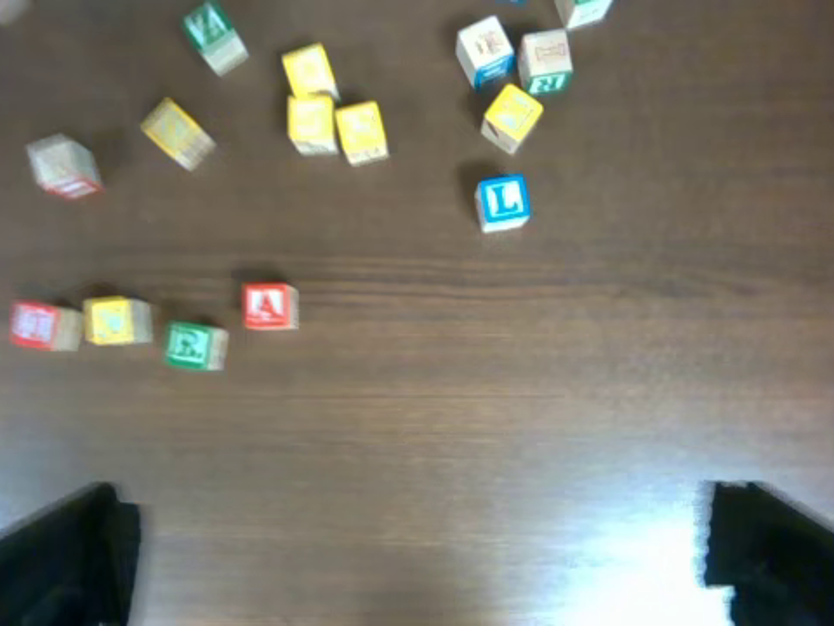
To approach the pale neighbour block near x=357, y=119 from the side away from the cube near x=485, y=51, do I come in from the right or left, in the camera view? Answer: Left
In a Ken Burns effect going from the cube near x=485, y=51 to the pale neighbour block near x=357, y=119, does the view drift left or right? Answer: Left
